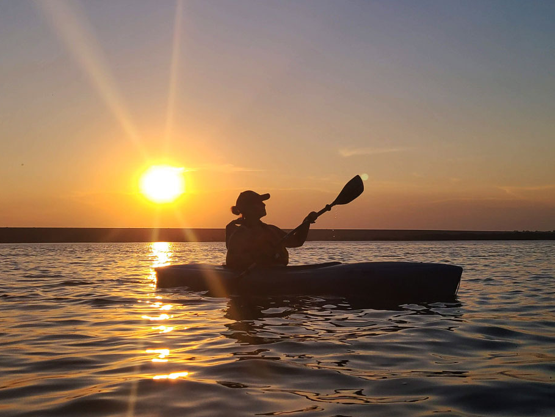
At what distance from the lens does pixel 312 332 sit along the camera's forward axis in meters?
5.58

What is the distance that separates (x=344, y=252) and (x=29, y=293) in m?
21.7

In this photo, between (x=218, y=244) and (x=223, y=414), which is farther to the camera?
(x=218, y=244)

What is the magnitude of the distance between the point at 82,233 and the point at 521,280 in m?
69.8

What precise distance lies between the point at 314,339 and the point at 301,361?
0.92 m

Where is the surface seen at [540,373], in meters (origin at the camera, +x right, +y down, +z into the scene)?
(1.87, 1.17, 3.82)

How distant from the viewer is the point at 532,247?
1368 inches

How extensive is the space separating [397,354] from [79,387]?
2.50 meters

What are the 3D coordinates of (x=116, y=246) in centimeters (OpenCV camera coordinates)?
(-1379, 327, 4560)

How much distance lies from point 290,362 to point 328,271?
422cm

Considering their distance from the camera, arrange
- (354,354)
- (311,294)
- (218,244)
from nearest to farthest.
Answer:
1. (354,354)
2. (311,294)
3. (218,244)

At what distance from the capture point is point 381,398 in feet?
10.6

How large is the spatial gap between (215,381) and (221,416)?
29.0 inches

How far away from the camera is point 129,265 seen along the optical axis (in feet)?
63.5

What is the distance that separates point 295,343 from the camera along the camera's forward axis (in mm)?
5014

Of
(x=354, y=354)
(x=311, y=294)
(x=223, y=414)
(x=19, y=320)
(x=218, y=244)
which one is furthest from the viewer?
(x=218, y=244)

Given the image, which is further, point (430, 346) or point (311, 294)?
point (311, 294)

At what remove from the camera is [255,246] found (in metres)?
8.93

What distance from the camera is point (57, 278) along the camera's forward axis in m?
12.9

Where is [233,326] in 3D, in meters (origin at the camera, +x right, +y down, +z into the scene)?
(-0.50, 1.35, 6.12)

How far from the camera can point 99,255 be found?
27542mm

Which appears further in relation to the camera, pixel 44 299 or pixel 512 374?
pixel 44 299

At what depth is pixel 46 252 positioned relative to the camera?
30.2m
